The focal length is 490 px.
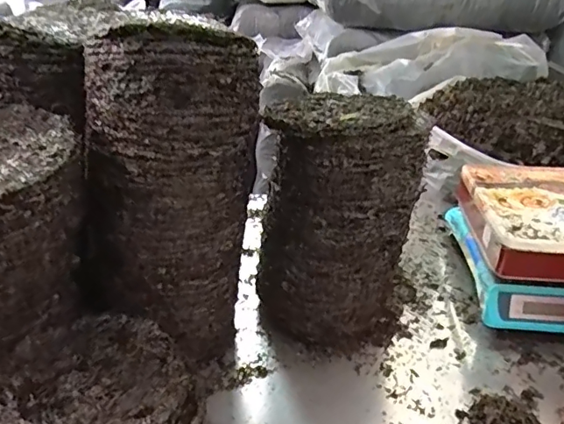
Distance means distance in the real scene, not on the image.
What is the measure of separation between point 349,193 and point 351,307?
0.17 meters

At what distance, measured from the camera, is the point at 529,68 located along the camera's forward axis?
4.438ft

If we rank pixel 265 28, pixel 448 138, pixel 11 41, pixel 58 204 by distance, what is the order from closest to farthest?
1. pixel 58 204
2. pixel 11 41
3. pixel 448 138
4. pixel 265 28

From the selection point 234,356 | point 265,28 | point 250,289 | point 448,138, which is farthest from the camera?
point 265,28

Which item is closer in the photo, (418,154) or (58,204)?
(58,204)

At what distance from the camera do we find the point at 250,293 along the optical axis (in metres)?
0.82

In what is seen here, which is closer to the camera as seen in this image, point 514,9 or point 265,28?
point 514,9

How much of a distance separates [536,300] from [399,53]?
1.01 metres

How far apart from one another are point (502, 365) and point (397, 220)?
0.828 ft

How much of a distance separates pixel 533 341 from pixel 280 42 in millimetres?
1809

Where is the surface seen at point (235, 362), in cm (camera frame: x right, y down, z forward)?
(-6.5, 20.7, 68.1)

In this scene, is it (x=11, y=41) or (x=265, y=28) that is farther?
(x=265, y=28)

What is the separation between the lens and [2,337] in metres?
0.52

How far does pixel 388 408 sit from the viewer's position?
2.023 ft

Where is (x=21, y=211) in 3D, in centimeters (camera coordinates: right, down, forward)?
(-23.7, 0.0, 44.9)

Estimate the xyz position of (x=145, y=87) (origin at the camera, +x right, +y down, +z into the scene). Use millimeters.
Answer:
(-138, -127, 502)

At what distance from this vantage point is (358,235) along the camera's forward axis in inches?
25.19

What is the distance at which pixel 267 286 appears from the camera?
727 millimetres

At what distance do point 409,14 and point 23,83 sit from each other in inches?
51.60

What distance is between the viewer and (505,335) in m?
0.73

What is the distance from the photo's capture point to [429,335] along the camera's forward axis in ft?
2.41

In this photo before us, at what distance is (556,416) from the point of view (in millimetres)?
609

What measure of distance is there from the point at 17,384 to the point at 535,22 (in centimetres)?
169.9
